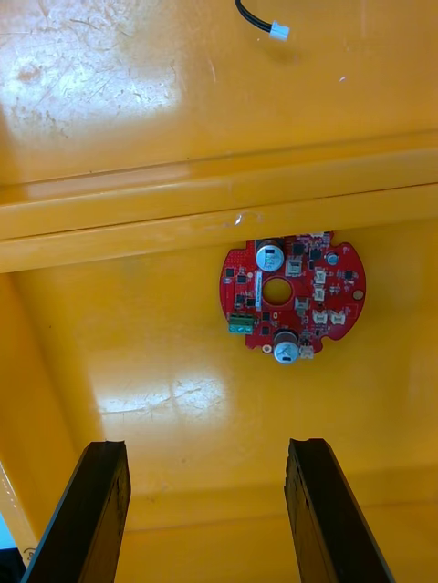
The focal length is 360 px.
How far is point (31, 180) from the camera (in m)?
0.21
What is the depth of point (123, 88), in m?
0.20
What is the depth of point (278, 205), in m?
0.15
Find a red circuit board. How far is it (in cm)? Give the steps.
Position in the image: (319, 298)
Edges: (222, 304), (365, 290)
Size in the image = sqrt((365 - 222)^2 + (304 - 290)^2) = 144 px
Actual size: about 9.1 cm
Depth = focal length * actual size / size in the image = 360 * 9.1 / 144 = 22.8 cm
